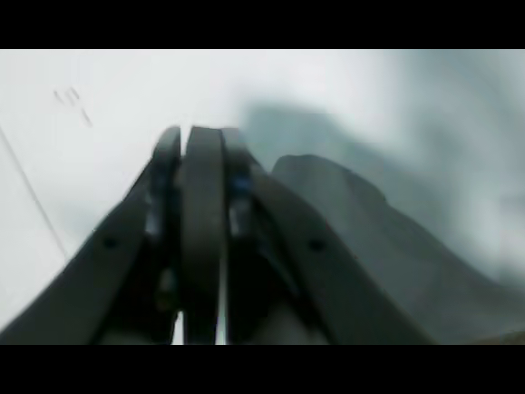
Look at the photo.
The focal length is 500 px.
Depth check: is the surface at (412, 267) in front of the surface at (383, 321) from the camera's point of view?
No
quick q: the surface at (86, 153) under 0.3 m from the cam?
Yes
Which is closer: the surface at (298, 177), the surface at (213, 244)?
Should be the surface at (213, 244).
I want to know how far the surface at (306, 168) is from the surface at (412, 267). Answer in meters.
About 0.042 m apart.
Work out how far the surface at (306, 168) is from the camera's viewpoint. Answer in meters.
That's 0.152 m.
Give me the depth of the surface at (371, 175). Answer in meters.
About 0.147 m from the camera.
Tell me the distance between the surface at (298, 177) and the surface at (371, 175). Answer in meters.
My estimate is 0.021 m.
